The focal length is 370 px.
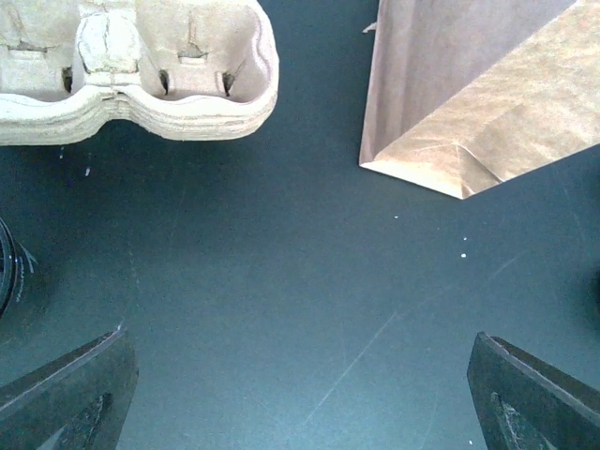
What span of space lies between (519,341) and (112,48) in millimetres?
411

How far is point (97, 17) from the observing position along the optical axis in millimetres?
216

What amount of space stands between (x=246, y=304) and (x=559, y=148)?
259 millimetres

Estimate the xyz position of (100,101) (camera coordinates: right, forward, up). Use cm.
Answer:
(-11.9, 21.6, 7.5)

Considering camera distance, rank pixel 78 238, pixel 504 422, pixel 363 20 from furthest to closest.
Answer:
1. pixel 363 20
2. pixel 78 238
3. pixel 504 422

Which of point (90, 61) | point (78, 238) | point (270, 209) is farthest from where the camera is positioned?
point (270, 209)

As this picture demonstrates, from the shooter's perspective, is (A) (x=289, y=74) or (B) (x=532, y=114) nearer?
(B) (x=532, y=114)

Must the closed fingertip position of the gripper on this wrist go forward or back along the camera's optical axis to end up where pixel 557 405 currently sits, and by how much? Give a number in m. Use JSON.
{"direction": "back", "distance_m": 0.032}

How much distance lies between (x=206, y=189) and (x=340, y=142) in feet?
0.431

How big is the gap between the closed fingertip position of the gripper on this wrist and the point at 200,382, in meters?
0.190

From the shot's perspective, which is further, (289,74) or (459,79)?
(289,74)

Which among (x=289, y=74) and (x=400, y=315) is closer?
(x=400, y=315)

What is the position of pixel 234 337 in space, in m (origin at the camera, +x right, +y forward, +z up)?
(-0.049, 0.269, -0.080)

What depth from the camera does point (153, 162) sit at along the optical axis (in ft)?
0.924

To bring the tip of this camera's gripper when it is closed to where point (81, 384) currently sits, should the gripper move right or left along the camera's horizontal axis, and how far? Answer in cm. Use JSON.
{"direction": "left", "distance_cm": 4.5}

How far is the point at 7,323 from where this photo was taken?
0.616 feet

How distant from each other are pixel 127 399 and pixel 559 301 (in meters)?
0.427

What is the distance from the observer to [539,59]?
0.663 ft

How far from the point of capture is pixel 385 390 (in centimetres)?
29.6

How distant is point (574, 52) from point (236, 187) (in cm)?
23.3

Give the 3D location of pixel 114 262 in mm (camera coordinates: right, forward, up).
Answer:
(-131, 256, -25)

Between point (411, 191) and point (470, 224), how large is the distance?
7.2 cm

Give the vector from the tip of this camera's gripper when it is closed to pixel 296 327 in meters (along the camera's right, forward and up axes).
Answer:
(-0.004, 0.190, -0.045)

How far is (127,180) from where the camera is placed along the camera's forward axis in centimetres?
27.2

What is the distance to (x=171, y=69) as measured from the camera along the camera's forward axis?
270 mm

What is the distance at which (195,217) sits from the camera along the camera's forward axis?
0.924 ft

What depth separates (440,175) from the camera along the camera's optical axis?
1.137 ft
